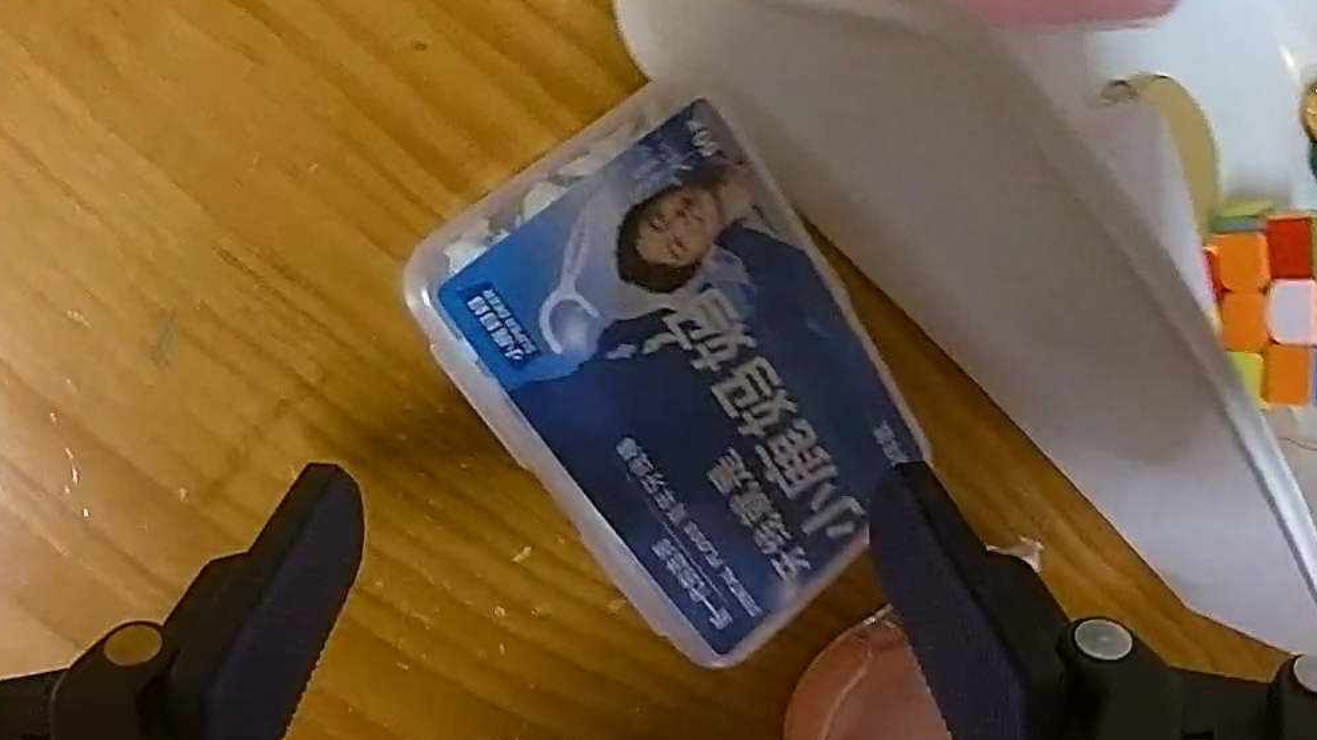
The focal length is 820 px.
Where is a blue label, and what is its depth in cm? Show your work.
Pixel: (659, 372)
Opposite edges: (573, 479), (829, 285)
Size in the image = √((829 - 573)² + (479 - 285)²) = 321 px
True size ≈ 5.3 cm
Depth = focal length · true size / size in the image = 820 · 5.3 / 321 = 13.5 cm
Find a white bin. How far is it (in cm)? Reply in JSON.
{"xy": [887, 116], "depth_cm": 10.6}
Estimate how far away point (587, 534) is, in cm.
12.5
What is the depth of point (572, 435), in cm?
12.0
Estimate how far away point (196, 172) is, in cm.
13.3
